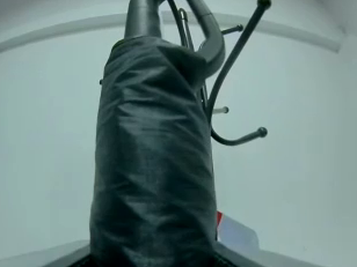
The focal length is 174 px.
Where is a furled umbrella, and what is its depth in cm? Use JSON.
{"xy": [155, 192], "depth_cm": 7.6}
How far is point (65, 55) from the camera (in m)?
0.81
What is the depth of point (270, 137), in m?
0.66
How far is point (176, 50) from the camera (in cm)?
9.2
